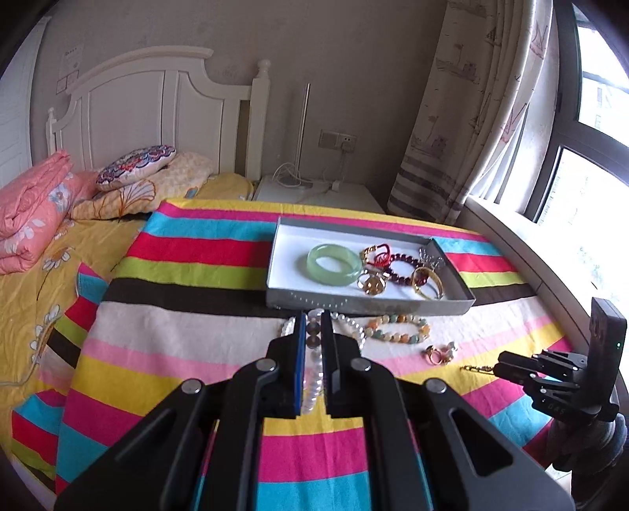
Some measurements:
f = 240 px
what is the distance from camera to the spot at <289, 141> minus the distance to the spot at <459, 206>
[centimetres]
Approx. 37.1 centimetres
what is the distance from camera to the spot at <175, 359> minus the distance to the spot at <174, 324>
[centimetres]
Approx. -3.2 centimetres
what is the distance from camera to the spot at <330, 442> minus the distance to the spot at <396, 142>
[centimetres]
Approx. -90.0 centimetres
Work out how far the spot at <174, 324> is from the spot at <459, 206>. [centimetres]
Approx. 79.3 centimetres
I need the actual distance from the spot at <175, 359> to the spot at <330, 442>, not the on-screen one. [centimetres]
Approx. 16.2 centimetres
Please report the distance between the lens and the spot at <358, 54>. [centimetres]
Approx. 78.9 centimetres
